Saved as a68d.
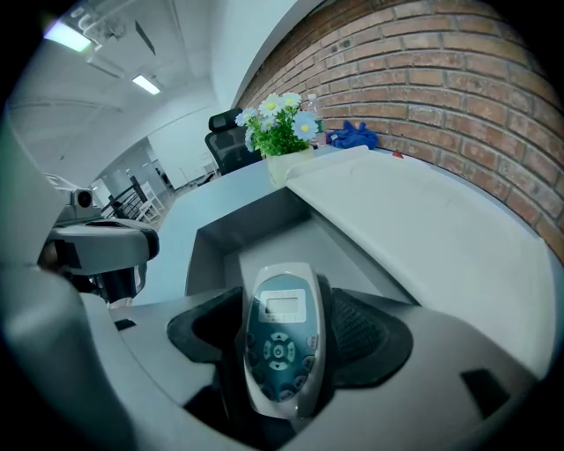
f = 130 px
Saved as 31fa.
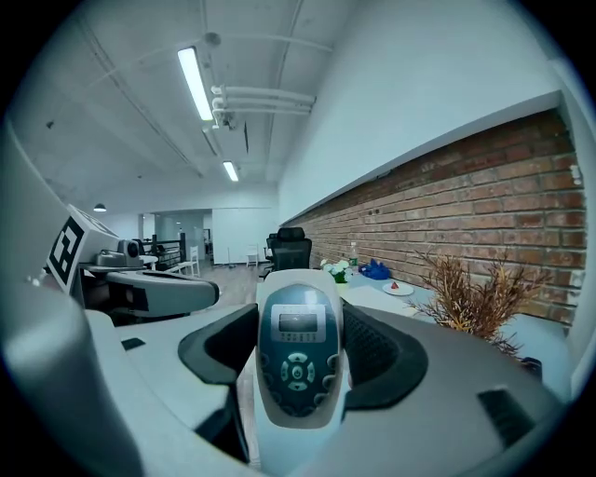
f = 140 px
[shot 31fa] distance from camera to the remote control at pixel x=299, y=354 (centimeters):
7
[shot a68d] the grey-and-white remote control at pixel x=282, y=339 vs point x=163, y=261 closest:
grey-and-white remote control at pixel x=282, y=339
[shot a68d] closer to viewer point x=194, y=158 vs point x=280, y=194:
point x=280, y=194
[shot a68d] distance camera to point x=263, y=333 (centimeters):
7
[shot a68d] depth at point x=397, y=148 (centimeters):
35
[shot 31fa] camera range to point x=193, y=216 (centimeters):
450
